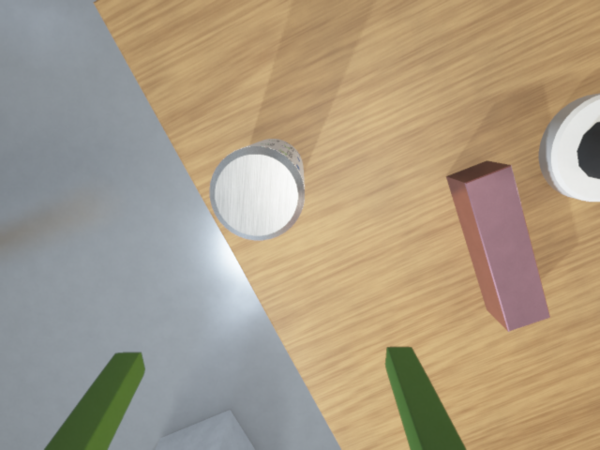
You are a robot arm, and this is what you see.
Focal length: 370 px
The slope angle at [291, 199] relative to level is 0 degrees.
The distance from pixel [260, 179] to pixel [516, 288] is 0.249 metres.
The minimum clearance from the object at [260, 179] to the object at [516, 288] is 0.128 metres.
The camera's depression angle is 75 degrees.
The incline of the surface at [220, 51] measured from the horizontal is 0 degrees.
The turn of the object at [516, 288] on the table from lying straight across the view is 68 degrees.
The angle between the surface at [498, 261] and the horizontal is 0 degrees.
